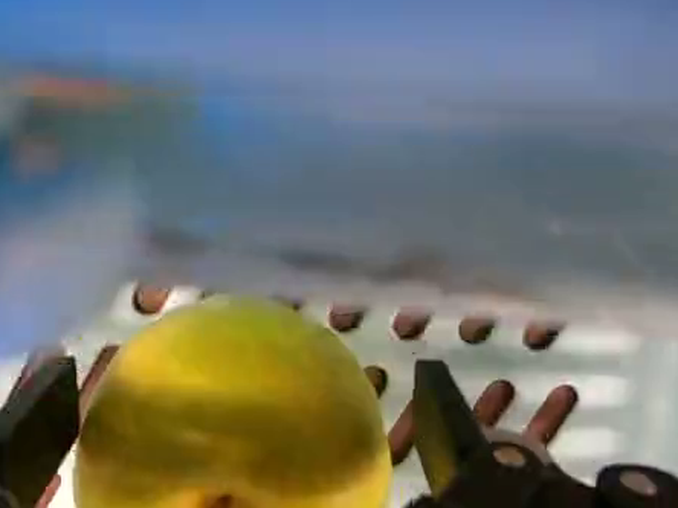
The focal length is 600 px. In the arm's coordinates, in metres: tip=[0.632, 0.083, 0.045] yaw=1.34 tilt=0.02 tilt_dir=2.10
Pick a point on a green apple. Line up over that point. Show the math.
Green apple: pixel (231, 423)
Going straight down, the gripper lands at: (249, 369)
Offset right in the picture: about -0.002 m
Offset up in the picture: about 0.001 m
Picture right, in the arm's axes = (cos(yaw), sin(yaw)) = (cos(1.34), sin(1.34)) = (0.229, 0.973)
Picture up, in the arm's axes = (-sin(yaw), cos(yaw)) = (-0.973, 0.229)
Move = offset right * picture right + offset up * picture up = -0.002 * (0.229, 0.973) + 0.001 * (-0.973, 0.229) = (-0.001, -0.002) m
New position = tip + move = (0.632, 0.083) + (-0.001, -0.002) = (0.631, 0.081) m
Distance to move = sqrt((-0.001)^2 + (-0.002)^2) = 0.002 m
Already lined up (within 0.02 m)? 0.002 < 0.02, so yes
